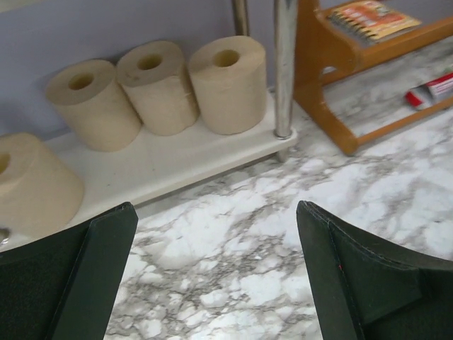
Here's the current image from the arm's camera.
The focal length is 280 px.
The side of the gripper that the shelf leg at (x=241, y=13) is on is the right.
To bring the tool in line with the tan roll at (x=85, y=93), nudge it left.
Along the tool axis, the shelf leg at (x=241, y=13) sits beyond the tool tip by 38 centimeters.
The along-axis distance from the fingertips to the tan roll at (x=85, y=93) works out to 27 centimeters.
